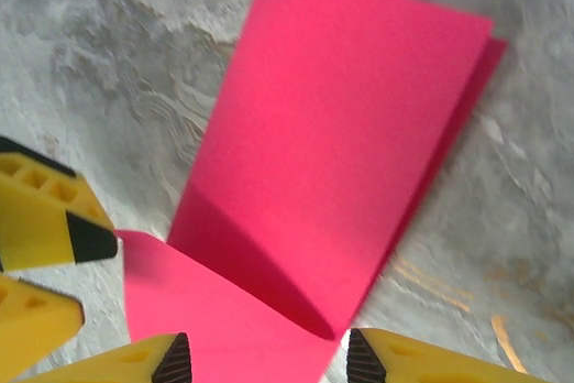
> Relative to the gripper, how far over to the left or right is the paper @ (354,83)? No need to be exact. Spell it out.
right: three centimetres
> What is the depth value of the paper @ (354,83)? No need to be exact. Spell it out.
thirteen centimetres
